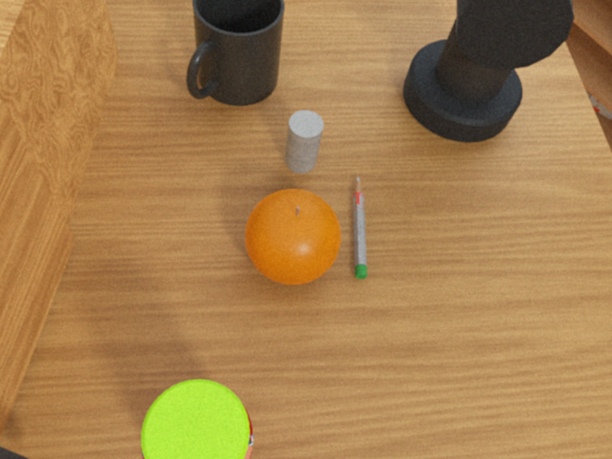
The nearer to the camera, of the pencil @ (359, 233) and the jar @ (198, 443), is the jar.
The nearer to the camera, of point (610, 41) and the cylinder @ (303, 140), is the cylinder @ (303, 140).
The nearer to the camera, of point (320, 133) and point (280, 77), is point (320, 133).
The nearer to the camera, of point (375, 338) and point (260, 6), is point (375, 338).
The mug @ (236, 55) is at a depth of 20.8 inches.
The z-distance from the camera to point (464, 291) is 20.2 inches.
